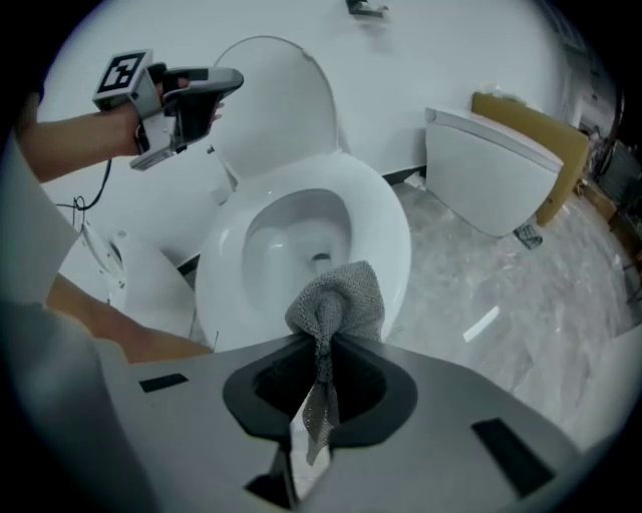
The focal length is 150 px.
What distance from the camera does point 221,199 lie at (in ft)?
2.398

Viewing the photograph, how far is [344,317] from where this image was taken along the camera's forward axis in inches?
4.25

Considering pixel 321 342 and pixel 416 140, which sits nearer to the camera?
pixel 321 342

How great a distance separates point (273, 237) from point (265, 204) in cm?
13.0

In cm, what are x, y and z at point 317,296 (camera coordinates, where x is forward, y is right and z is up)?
(10.6, -0.6, -2.8)

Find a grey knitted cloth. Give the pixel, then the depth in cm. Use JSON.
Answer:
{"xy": [342, 297], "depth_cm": 10.9}

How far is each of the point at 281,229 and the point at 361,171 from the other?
30.3 centimetres

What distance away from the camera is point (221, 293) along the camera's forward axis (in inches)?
7.95

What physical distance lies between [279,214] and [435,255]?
648 millimetres

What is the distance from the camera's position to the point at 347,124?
63.2 cm

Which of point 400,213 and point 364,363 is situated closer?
point 364,363

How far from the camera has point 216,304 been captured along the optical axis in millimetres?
190

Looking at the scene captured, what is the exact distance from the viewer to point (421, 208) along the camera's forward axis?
774 mm

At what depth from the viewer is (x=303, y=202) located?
0.402 meters

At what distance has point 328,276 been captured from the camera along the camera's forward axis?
0.108 m

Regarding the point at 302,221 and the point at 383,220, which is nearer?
the point at 383,220

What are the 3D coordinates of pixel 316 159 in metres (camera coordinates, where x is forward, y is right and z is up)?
(0.344, -0.022, 0.246)

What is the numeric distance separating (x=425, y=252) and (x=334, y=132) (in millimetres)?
590
